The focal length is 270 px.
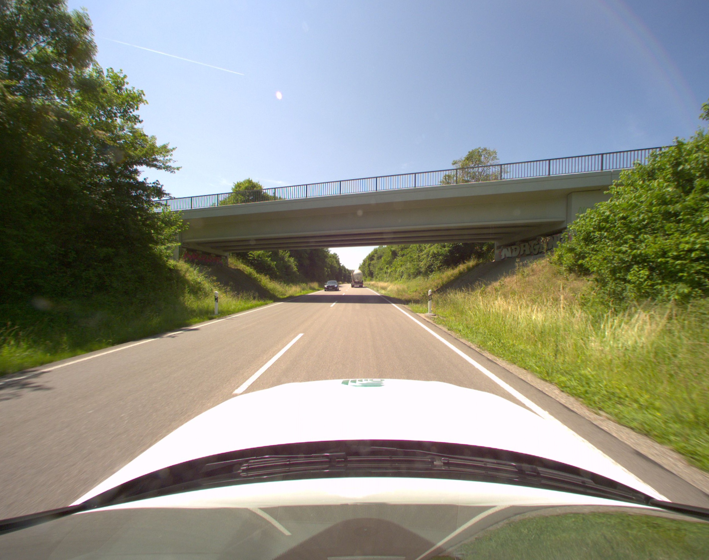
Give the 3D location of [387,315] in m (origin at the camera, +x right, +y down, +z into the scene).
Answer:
(1.19, 1.56, 11.45)

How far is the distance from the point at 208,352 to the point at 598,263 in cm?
1135

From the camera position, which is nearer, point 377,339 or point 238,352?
point 238,352

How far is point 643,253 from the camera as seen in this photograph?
7251 mm

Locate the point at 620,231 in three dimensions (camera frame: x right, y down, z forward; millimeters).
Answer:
(7928, -1412, 8047)

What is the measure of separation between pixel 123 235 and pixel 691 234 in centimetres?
2052

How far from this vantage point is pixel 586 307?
8566 millimetres

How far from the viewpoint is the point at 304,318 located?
1078cm

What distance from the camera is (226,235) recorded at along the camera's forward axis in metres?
20.5

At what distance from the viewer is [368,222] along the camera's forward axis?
1894cm

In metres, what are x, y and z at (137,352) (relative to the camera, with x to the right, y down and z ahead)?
(-4.73, 1.57, 5.67)

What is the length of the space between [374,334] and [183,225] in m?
22.5

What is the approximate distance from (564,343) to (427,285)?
21321mm

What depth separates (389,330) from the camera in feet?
25.7

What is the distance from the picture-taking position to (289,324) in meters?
9.31

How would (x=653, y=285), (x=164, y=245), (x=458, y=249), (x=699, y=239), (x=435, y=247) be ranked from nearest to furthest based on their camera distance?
1. (x=699, y=239)
2. (x=653, y=285)
3. (x=164, y=245)
4. (x=458, y=249)
5. (x=435, y=247)

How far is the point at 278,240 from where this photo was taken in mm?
22919

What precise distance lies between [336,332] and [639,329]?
6454 millimetres

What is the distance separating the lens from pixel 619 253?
7.81 m

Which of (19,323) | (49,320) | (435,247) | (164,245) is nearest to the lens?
(19,323)

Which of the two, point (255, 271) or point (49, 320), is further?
point (255, 271)

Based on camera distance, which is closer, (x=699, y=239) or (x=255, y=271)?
(x=699, y=239)

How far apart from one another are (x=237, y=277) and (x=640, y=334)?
93.5 feet
